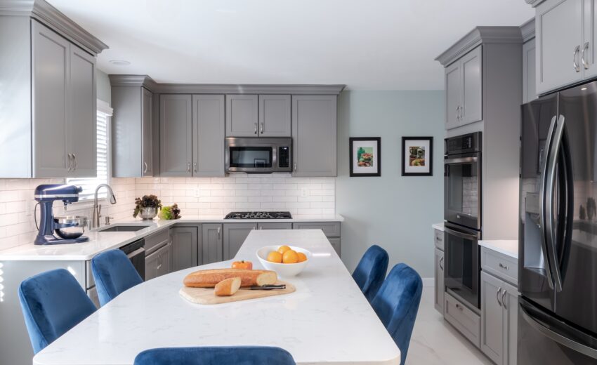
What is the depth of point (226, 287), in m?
1.469
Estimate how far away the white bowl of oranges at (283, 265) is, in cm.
176.0
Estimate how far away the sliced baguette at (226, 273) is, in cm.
158.2
